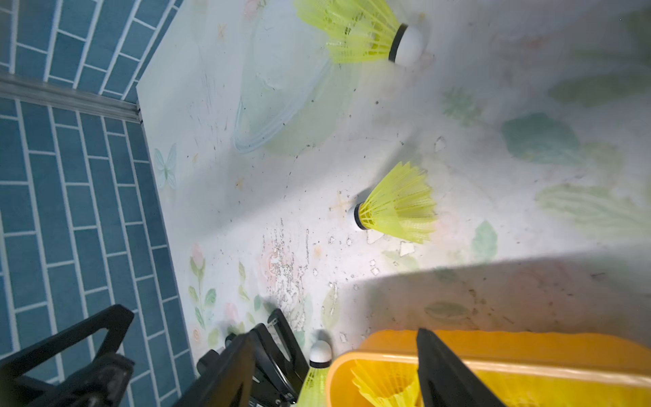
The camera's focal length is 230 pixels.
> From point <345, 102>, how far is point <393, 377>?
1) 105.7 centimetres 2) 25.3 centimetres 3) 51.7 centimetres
2) 25.3 centimetres
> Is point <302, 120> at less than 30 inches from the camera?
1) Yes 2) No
1) Yes
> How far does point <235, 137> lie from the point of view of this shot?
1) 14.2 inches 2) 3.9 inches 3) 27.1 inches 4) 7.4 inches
1) 14.2 inches
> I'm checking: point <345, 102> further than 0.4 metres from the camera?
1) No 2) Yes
1) No
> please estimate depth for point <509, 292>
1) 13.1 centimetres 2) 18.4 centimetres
2) 18.4 centimetres
